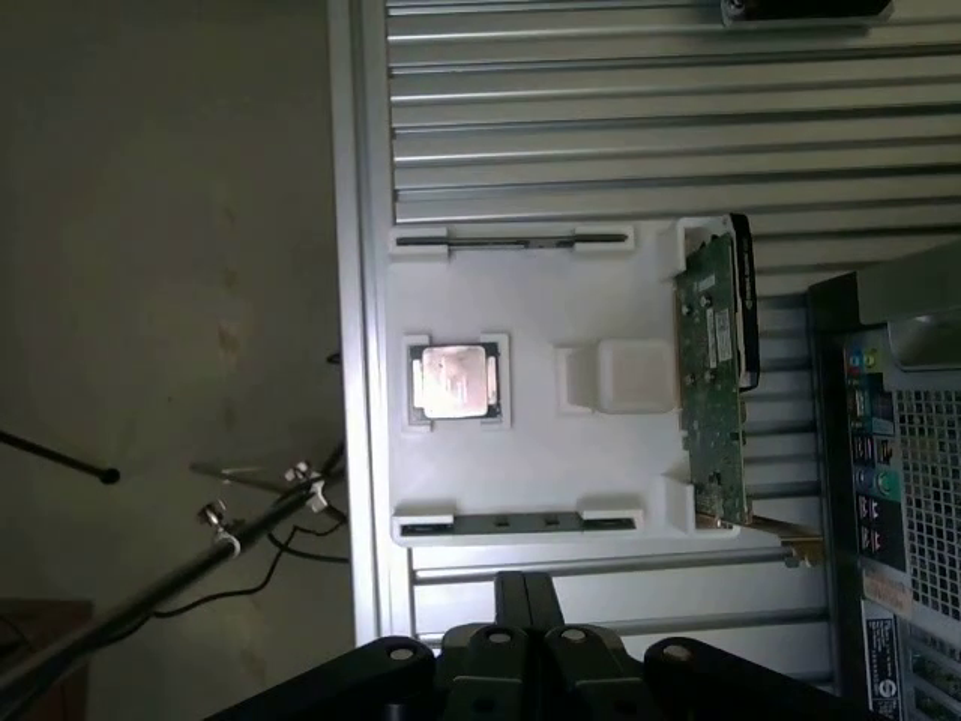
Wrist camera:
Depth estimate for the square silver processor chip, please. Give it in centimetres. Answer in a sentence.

The camera is 34.6 centimetres from the square silver processor chip.

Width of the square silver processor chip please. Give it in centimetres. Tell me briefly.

Somewhere near 4.9 centimetres.

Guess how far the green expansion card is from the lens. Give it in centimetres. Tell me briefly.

31.4 centimetres or so.

